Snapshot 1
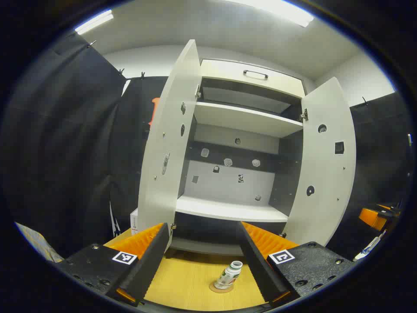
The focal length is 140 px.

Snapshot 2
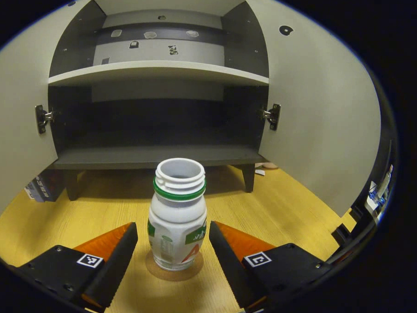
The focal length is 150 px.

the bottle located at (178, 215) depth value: 9.9 centimetres
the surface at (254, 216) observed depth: 32.6 centimetres
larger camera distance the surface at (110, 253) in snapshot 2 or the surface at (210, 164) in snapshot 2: the surface at (210, 164) in snapshot 2
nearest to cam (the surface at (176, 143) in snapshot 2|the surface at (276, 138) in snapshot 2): the surface at (276, 138) in snapshot 2
